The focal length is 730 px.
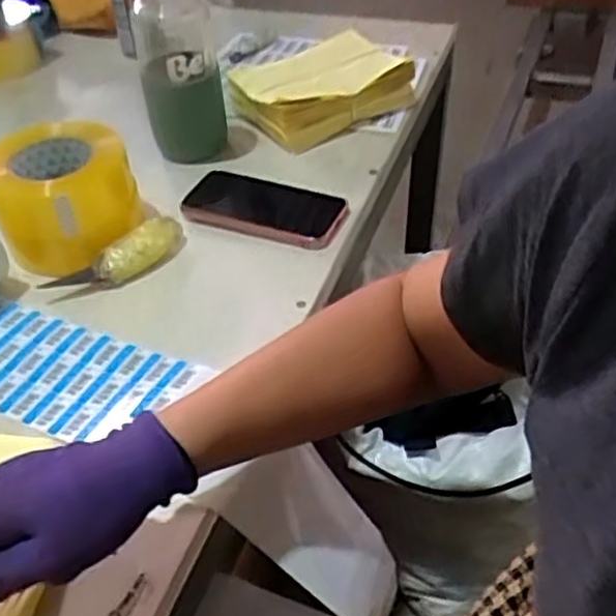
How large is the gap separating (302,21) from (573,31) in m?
1.057

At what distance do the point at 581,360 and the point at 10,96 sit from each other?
33.94 inches

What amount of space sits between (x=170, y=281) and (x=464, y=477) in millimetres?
342

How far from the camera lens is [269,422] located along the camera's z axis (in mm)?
454

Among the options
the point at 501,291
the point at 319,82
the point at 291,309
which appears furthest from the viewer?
the point at 319,82

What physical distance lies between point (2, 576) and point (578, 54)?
6.124 feet

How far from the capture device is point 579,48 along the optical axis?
1855mm

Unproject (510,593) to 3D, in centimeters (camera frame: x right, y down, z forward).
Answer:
(12.2, 17.1, 43.4)

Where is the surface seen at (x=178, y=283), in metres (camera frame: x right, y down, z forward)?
(-0.121, -0.023, 0.679)

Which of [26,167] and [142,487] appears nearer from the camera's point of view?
[142,487]

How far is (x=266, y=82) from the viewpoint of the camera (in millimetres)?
828

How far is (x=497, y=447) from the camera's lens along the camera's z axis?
726 millimetres

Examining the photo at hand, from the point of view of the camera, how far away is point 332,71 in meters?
0.872

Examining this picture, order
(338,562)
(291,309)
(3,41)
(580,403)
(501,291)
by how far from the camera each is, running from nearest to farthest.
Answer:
(580,403), (501,291), (338,562), (291,309), (3,41)

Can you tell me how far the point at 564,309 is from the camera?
11.67 inches

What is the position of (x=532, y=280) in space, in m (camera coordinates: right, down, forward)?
(0.098, -0.012, 0.324)

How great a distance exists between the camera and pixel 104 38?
104.5cm

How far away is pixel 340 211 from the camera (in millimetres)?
725

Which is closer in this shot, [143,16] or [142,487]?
[142,487]

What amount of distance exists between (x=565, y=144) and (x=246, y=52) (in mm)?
777

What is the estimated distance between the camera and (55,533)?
1.213ft

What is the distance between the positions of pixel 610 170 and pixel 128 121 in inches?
33.49

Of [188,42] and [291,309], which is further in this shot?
[188,42]
